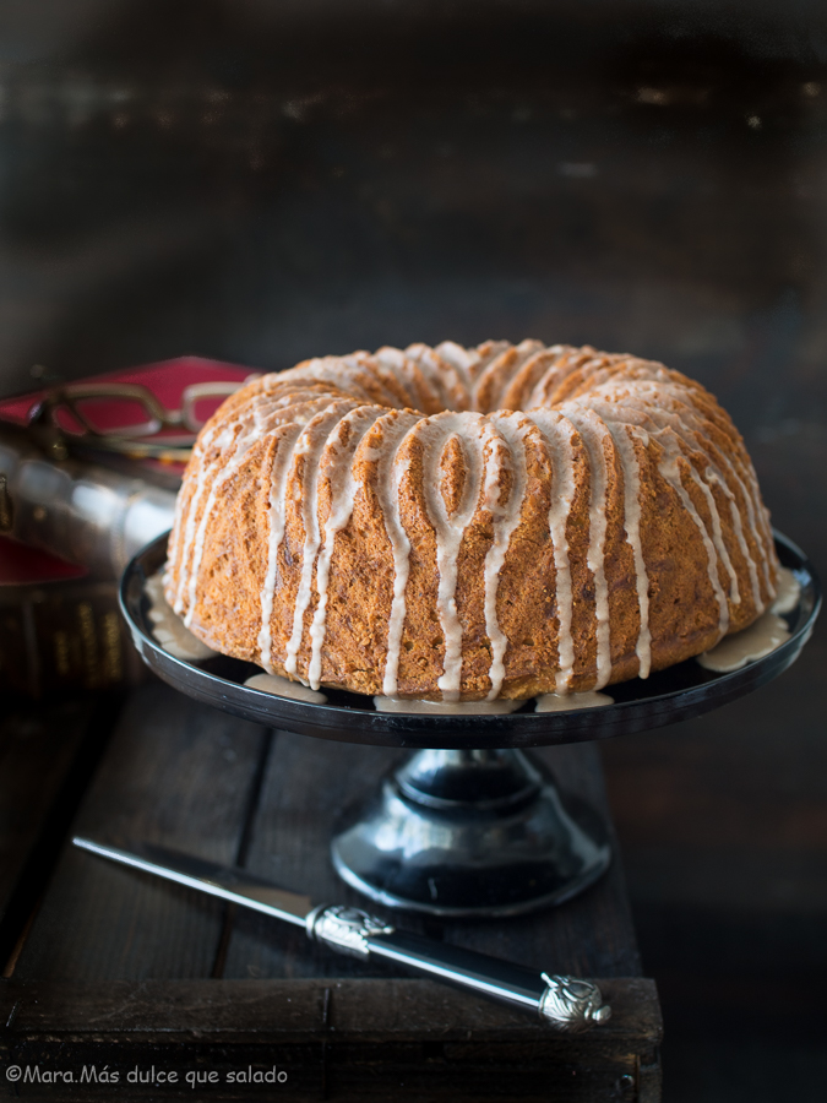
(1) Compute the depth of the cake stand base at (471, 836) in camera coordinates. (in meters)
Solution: 0.655 m.
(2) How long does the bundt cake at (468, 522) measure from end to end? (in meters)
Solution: 0.221 m.
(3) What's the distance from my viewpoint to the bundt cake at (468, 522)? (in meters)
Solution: 0.557 m.
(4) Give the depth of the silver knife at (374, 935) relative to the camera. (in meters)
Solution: 0.597 m.
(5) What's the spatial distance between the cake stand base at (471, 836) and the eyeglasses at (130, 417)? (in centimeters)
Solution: 36.7 cm.
